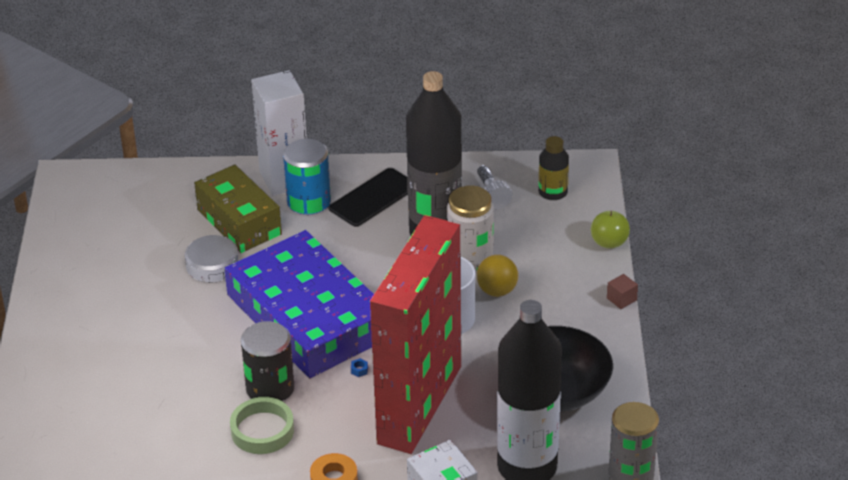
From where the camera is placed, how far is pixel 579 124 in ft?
15.403

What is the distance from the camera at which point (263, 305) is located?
3199 millimetres

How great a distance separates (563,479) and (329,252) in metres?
0.562

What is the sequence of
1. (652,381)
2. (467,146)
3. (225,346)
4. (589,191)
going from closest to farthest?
(225,346)
(589,191)
(652,381)
(467,146)

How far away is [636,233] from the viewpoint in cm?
440.6

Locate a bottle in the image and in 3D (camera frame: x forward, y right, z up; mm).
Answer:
(553, 170), at (3429, 214, 115)

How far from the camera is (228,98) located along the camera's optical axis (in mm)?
4791

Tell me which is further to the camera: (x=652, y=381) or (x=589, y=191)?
(x=652, y=381)

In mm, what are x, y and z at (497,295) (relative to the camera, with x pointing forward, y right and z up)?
(3270, 116, -87)

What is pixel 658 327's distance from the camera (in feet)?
13.734

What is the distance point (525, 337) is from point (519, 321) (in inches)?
0.92

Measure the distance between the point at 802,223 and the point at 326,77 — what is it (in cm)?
116.9

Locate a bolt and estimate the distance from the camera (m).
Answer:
[495, 188], 3.425 m

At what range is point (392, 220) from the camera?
3439 mm

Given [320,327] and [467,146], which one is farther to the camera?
[467,146]

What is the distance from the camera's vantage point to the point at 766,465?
3897 millimetres

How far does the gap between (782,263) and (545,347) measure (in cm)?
160.5

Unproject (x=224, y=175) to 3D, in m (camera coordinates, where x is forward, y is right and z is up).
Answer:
(3.438, -0.330, 0.107)

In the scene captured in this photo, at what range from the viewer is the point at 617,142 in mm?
4643
